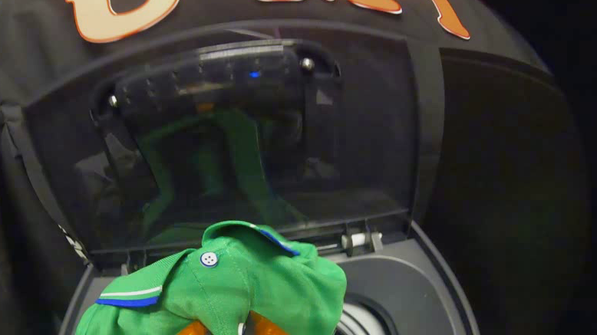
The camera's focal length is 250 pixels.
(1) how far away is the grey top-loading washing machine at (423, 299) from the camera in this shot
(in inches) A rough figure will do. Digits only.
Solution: 8
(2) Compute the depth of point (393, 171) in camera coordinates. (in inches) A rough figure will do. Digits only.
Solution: 10
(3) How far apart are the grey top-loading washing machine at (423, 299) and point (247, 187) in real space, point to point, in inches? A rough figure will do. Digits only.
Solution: 8
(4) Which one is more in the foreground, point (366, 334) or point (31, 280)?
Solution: point (366, 334)
